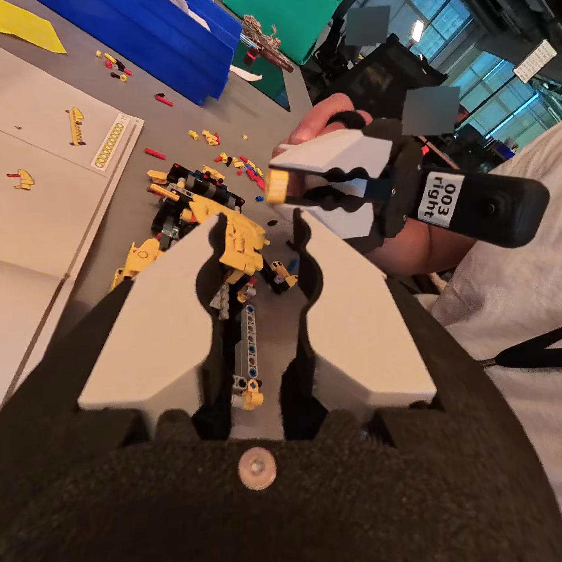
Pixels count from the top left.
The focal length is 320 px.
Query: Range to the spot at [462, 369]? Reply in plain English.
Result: I'd estimate 7.4 centimetres.
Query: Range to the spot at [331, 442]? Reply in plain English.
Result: I'd estimate 5.7 centimetres.
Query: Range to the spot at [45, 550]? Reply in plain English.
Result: I'd estimate 4.5 centimetres.
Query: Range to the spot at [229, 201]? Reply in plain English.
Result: I'd estimate 33.4 centimetres.
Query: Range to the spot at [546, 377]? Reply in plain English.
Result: I'd estimate 33.5 centimetres.
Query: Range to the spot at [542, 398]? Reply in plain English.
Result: I'd estimate 33.4 centimetres.
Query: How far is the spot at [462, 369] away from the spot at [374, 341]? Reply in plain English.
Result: About 1.8 centimetres.
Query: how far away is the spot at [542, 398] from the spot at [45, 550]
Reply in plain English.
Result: Best guess: 40.6 centimetres.
